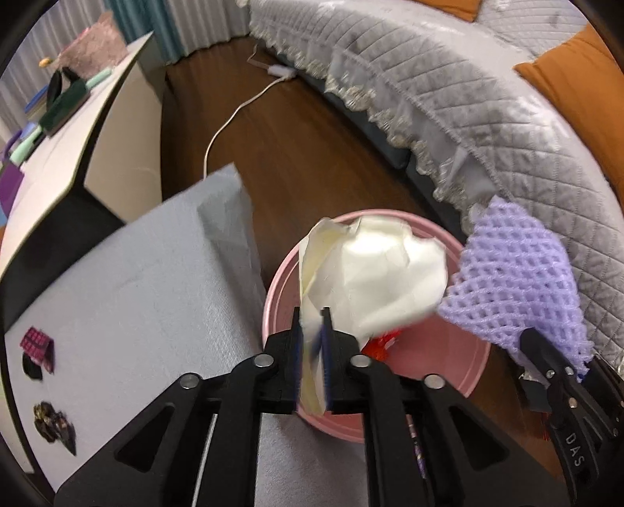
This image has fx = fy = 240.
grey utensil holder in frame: False
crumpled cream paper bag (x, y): <375, 273>
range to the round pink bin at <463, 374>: 20.1 centimetres
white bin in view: False
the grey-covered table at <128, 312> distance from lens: 18.8 centimetres
